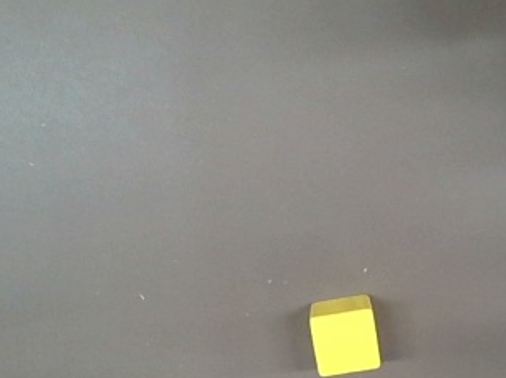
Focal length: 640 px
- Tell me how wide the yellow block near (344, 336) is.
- I'd say 50 millimetres.
